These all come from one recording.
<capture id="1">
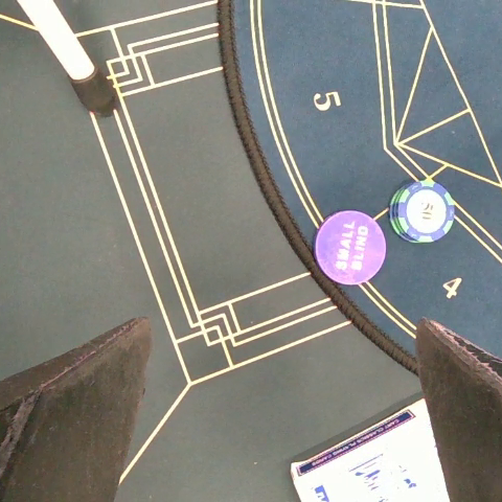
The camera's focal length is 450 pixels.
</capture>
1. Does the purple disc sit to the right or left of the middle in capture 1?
right
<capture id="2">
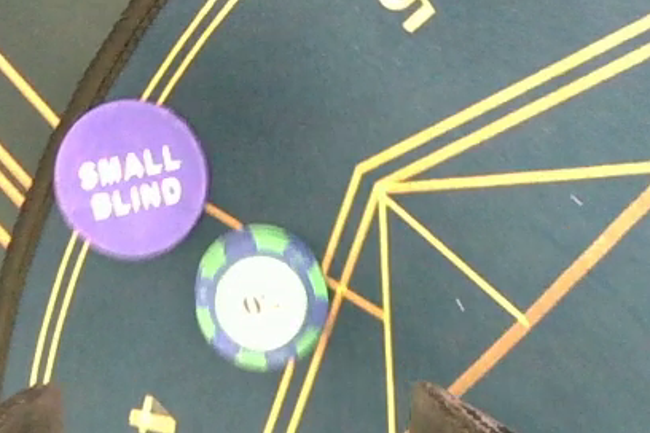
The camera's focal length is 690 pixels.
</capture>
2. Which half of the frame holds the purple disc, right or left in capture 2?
left
